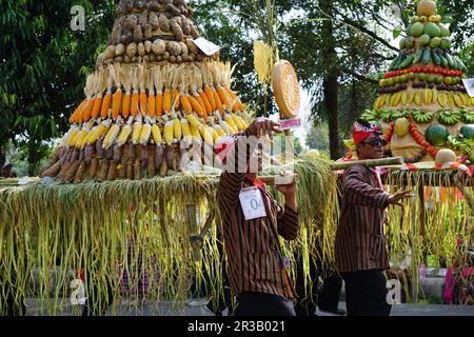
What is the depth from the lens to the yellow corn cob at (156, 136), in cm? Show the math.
Edges: (154, 124), (158, 145)
Actual span across the line of sight ≈ 14.7 cm
Span in the image = √((158 − 154)² + (145 − 124)²) = 21 px
Focal length ≈ 750 px
Depth = focal length × actual span / span in the image = 750 × 14.7 / 21 = 525.0 cm
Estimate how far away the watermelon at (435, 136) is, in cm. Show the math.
Edges: (424, 134), (449, 134)
Actual span across the line of sight ≈ 21.0 cm
Span in the image = 449 − 424 = 25 px
Depth = focal length × actual span / span in the image = 750 × 21.0 / 25 = 630.0 cm
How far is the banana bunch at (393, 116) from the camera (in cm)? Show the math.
Edges: (380, 116), (405, 115)
Actual span across the line of sight ≈ 22.5 cm
Span in the image = √((405 − 380)² + (116 − 115)²) = 25 px
Depth = focal length × actual span / span in the image = 750 × 22.5 / 25 = 675.0 cm
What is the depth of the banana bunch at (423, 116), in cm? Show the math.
Edges: (410, 113), (433, 117)
Actual span across the line of sight ≈ 20.3 cm
Span in the image = √((433 − 410)² + (117 − 113)²) = 23 px
Depth = focal length × actual span / span in the image = 750 × 20.3 / 23 = 662.0 cm
